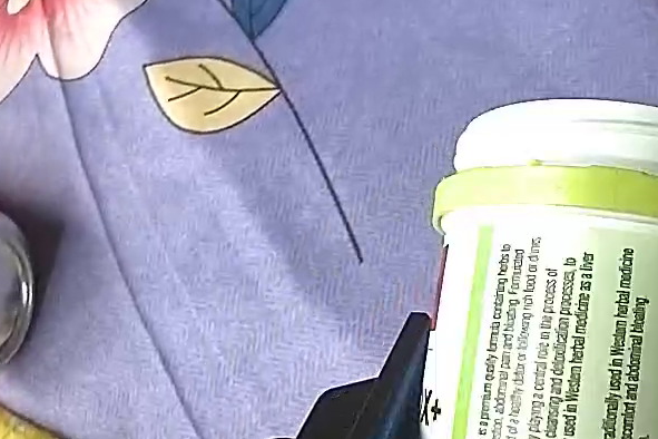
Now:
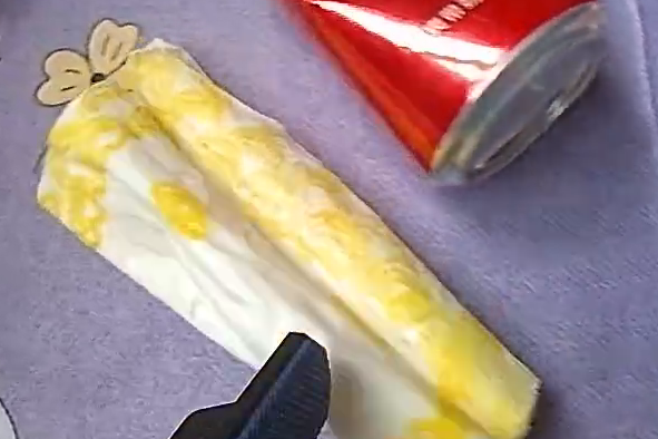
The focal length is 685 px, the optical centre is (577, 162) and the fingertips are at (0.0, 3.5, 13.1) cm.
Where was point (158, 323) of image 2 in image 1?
out of view
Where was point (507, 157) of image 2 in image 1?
[18, 334]
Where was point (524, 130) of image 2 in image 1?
[8, 314]
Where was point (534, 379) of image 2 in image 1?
out of view
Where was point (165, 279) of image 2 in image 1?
out of view
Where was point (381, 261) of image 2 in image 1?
out of view
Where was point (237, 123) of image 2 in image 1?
out of view
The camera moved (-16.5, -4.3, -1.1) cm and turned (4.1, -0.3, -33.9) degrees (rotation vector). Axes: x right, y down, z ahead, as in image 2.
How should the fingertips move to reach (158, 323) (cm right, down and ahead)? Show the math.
Match in image 1: out of view, so can't triangulate
Estimated depth ≈ 13.7 cm
Right of the camera ≈ -9.9 cm
Down from the camera ≈ 3.8 cm
Offset = (right, down, depth) − fingertips = (-9.9, 3.8, 13.7) − (0.0, 3.5, 13.1) = (-9.9, 0.3, 0.6) cm
Would closing now pinch that exact spot? no
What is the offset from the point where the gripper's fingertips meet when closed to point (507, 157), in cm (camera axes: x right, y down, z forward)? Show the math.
Match in image 1: (18, 334)
Lens distortion: too large to triangulate
Estimated depth ≈ 16.6 cm
Right of the camera = (x − centre x) × depth ÷ focal length = (507 − 577) × 16.6 ÷ 685 = -1.7 cm
Down from the camera = (y − centre y) × depth ÷ focal length = (157 − 162) × 16.6 ÷ 685 = -0.1 cm
Offset = (right, down, depth) − fingertips = (-1.7, -0.1, 16.6) − (0.0, 3.5, 13.1) = (-1.7, -3.6, 3.5) cm
Would closing now pinch that exact spot? no
